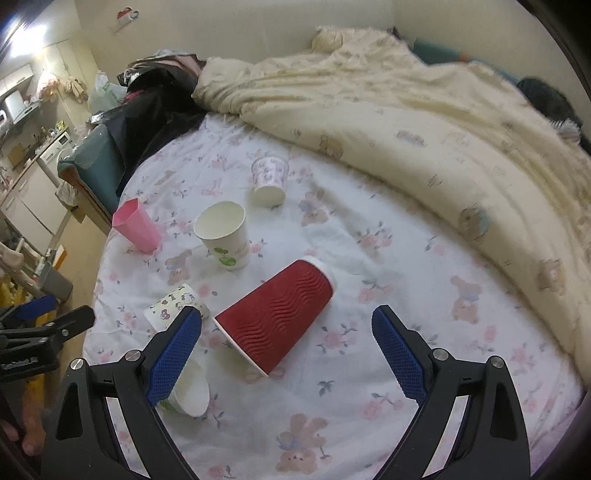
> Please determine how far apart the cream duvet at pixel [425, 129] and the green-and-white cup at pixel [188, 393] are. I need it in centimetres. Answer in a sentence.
A straight line from the cream duvet at pixel [425, 129] to the green-and-white cup at pixel [188, 393] would be 55 cm long.
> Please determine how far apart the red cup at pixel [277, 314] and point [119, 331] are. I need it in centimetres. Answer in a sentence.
A straight line from the red cup at pixel [277, 314] to point [119, 331] would be 28 cm long.
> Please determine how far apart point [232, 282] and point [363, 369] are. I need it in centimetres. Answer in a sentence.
A straight line from point [232, 282] to point [363, 369] would be 21 cm long.
